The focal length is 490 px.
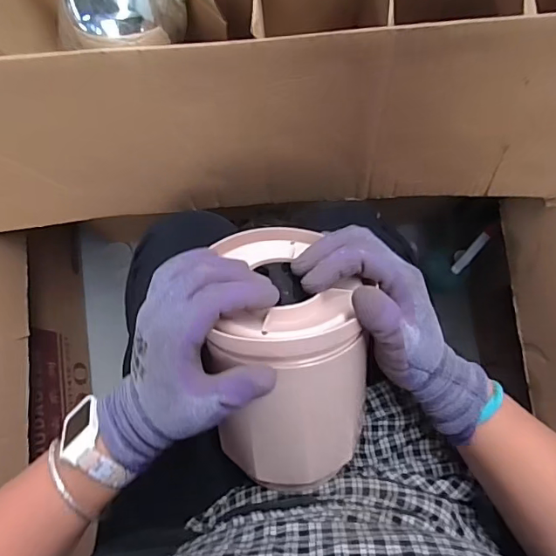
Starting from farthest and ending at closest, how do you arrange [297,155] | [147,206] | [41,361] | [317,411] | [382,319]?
[41,361] → [147,206] → [297,155] → [317,411] → [382,319]

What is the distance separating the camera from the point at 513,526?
37.9 cm

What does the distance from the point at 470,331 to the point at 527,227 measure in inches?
14.32

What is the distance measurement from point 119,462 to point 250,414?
9.4cm

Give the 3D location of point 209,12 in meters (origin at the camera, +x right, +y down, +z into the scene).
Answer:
(-0.062, -0.243, 0.429)

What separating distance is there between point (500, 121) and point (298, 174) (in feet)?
0.67

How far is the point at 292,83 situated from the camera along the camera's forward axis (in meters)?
0.41

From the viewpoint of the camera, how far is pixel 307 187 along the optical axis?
54.1 centimetres

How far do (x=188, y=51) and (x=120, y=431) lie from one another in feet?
0.94

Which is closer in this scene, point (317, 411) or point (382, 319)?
point (382, 319)

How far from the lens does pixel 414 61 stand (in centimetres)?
39.3

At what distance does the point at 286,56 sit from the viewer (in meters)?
0.38

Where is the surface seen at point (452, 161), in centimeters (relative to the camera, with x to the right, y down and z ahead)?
(18.2, -12.3, 50.5)

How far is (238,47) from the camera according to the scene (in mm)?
370

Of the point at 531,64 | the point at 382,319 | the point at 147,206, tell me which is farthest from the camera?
the point at 147,206

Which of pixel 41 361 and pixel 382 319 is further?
pixel 41 361

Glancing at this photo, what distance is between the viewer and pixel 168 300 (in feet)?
1.06

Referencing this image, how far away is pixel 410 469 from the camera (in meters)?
0.43

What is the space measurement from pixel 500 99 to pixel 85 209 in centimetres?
45.7

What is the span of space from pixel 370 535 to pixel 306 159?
0.34 m

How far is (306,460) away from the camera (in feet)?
1.22

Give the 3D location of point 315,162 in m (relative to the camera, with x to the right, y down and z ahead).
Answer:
(0.039, -0.121, 0.502)

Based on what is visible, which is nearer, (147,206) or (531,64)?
(531,64)
